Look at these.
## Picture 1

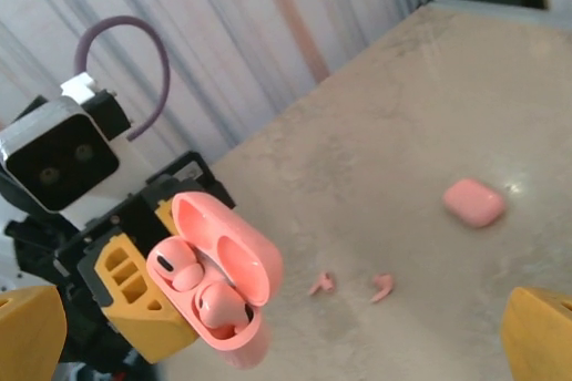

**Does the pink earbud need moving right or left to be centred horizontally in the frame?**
right

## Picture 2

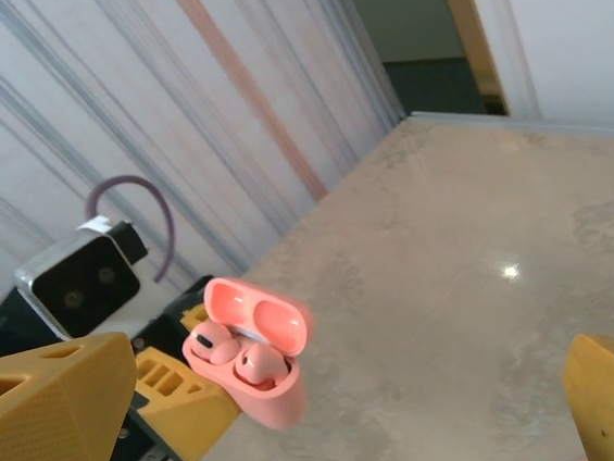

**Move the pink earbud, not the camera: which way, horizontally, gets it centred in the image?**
right

